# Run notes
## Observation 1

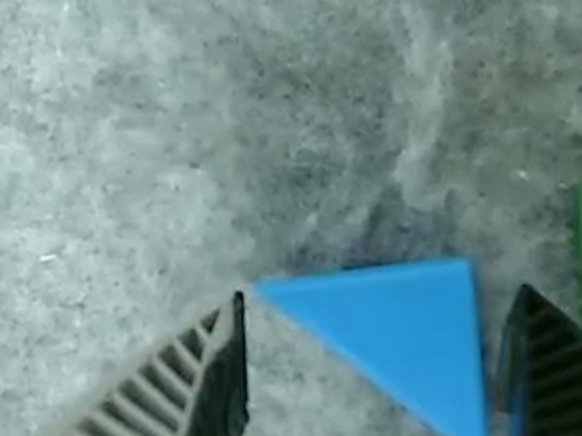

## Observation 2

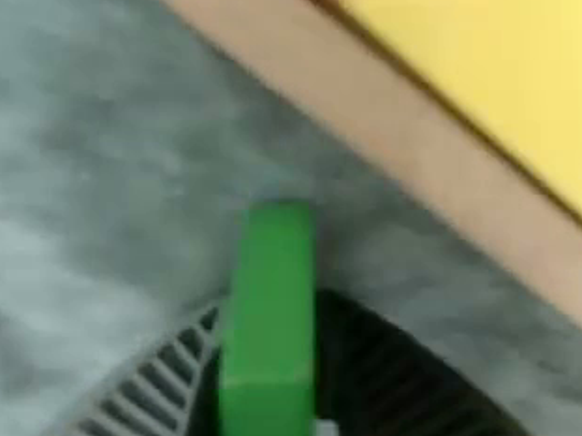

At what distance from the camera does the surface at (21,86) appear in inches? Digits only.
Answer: 4.1
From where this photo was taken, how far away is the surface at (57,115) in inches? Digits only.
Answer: 4.2
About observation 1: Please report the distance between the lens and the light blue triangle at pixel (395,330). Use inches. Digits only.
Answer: 5.1
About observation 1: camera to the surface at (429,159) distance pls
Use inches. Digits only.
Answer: 5.2
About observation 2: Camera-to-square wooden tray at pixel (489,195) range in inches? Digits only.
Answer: 3.9
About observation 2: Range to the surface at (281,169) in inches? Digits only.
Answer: 4.3
